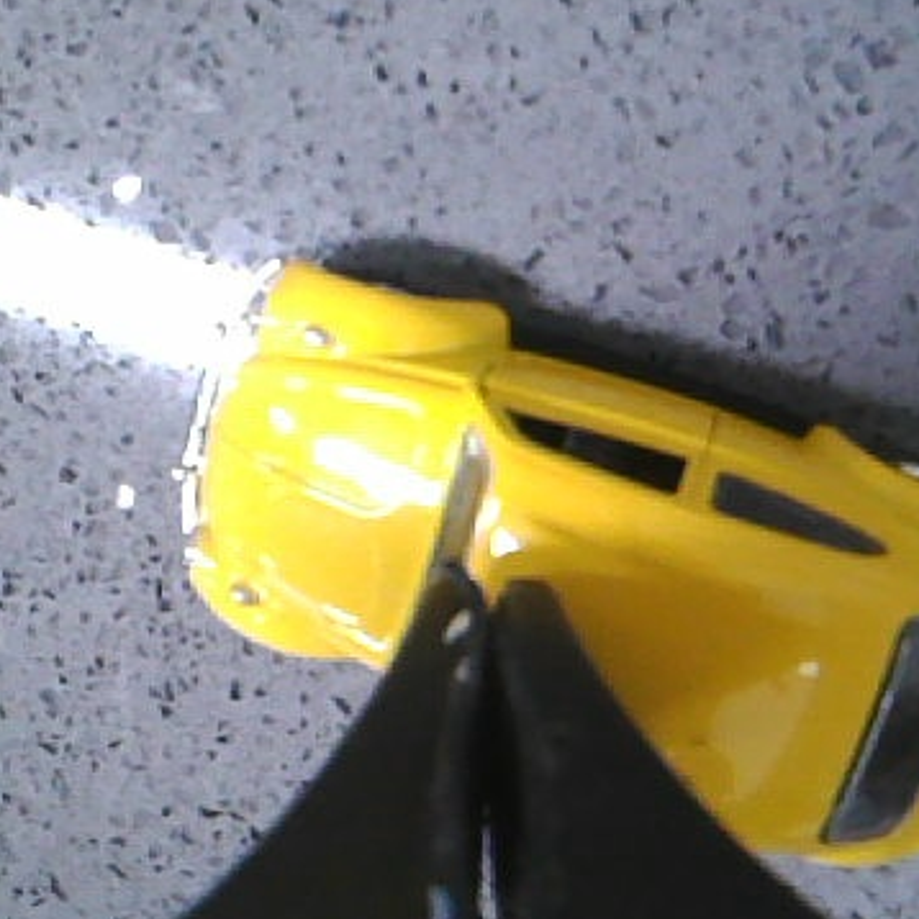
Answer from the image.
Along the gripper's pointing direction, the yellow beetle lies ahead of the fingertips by 0.007 meters.
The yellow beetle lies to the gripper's right.
